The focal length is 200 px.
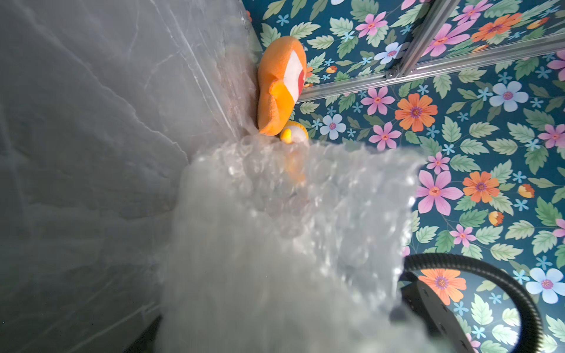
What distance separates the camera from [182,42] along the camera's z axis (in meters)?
0.176

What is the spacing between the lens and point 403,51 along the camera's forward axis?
1.795ft

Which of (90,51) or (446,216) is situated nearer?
(90,51)

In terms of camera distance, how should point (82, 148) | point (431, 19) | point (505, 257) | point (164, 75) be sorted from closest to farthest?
1. point (82, 148)
2. point (164, 75)
3. point (431, 19)
4. point (505, 257)

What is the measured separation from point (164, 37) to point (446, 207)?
0.789 m

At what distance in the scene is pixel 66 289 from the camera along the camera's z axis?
0.086 meters

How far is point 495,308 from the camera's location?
577 mm

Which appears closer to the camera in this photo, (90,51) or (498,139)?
(90,51)

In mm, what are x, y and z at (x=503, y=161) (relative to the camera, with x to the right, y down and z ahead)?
(671, -44, 575)

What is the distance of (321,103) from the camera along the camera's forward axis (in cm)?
70.4

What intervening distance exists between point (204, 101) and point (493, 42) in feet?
2.629

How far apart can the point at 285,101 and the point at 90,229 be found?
32.3cm

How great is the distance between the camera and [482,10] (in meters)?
0.433

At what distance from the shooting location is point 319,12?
0.410 m

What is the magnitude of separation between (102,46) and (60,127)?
51mm

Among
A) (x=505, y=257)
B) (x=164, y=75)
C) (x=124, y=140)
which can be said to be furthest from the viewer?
(x=505, y=257)

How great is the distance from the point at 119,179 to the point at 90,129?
0.090ft

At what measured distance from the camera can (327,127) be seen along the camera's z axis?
0.697 metres

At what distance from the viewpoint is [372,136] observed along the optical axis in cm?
66.2

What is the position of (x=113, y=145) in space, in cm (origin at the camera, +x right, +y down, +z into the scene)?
(-9.0, -1.7, 11.1)

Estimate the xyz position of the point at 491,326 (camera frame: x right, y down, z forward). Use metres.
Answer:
(0.643, 0.408, 0.579)

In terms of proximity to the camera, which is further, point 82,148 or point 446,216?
point 446,216

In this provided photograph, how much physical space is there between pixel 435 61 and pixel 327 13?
1.371 ft
